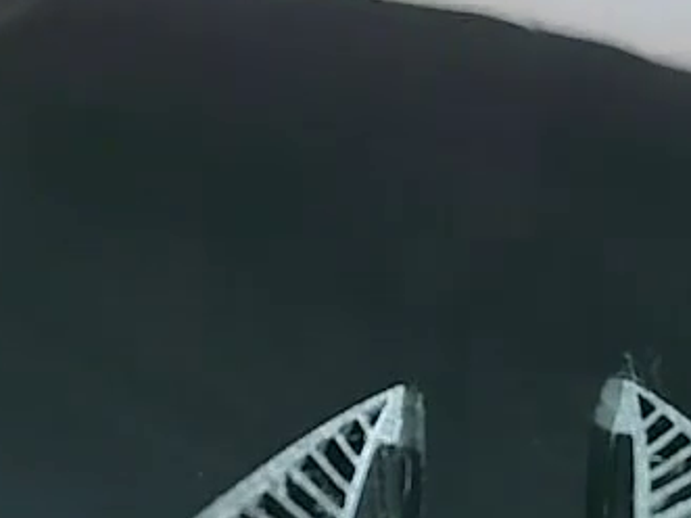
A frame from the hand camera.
* **pixel 585,115 camera depth:** 50 cm
* **pixel 134,80 camera depth:** 62 cm
* **pixel 193,372 camera depth:** 43 cm
* **pixel 59,82 camera depth:** 63 cm
